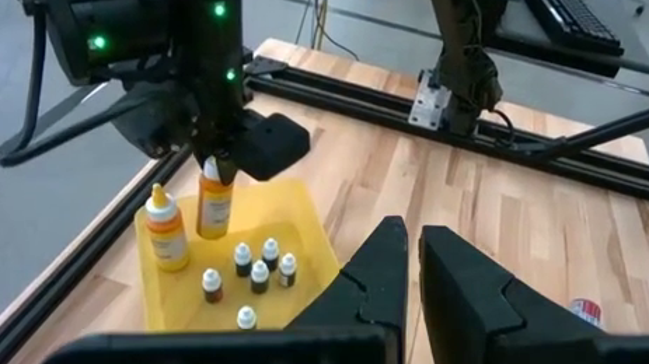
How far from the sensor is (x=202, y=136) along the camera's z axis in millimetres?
404

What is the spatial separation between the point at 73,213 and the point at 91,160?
27.1cm

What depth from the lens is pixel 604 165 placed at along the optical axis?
0.71 meters

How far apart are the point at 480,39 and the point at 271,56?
0.42 meters

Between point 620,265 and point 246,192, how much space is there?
20.26 inches

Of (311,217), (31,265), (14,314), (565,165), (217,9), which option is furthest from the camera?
(31,265)

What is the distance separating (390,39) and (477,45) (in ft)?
6.86

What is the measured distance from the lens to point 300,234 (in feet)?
1.92

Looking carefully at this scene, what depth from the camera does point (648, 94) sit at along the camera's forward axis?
2426 mm

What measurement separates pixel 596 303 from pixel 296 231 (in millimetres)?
389

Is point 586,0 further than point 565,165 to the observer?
Yes

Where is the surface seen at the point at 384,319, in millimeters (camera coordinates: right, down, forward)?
(8, 18, 61)

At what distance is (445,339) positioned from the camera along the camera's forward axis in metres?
0.08

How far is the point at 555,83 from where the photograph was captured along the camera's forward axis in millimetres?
2420

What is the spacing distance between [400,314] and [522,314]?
17 millimetres

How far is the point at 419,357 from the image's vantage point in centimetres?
48.3

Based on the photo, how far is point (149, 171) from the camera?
24.32 inches

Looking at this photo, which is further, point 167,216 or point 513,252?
point 513,252

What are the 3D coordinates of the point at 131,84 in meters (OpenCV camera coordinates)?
(-0.146, -0.075, 0.360)

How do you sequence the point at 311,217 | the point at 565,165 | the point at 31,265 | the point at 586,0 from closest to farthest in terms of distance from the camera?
the point at 311,217 → the point at 565,165 → the point at 586,0 → the point at 31,265

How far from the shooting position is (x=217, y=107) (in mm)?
385

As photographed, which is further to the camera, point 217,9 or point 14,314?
point 14,314

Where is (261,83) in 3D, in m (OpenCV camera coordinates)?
(-0.105, -0.168, 0.780)
